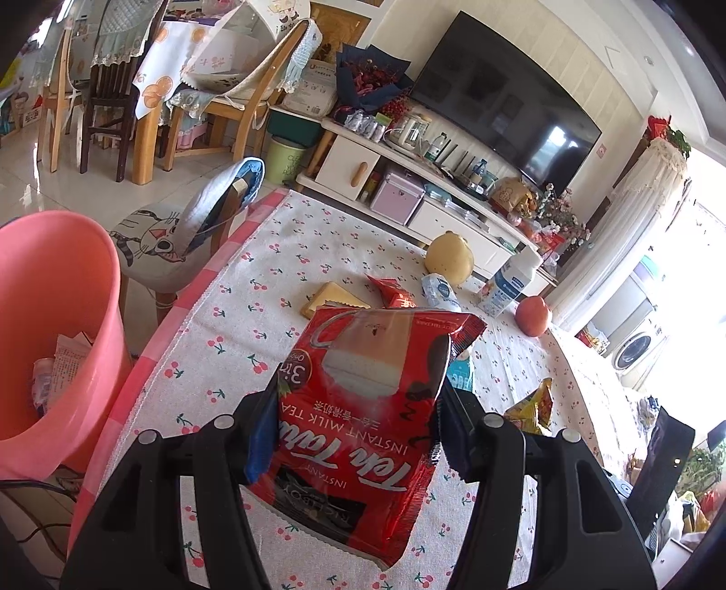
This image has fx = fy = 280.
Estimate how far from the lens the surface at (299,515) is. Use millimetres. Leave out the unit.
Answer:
78
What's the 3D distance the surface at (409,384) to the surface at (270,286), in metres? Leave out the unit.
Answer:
0.210
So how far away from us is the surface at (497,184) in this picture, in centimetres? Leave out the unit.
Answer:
154.0
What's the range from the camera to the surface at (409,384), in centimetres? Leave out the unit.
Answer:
8.9
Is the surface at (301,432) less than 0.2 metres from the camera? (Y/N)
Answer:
Y
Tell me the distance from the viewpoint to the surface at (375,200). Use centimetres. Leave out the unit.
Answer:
138.0
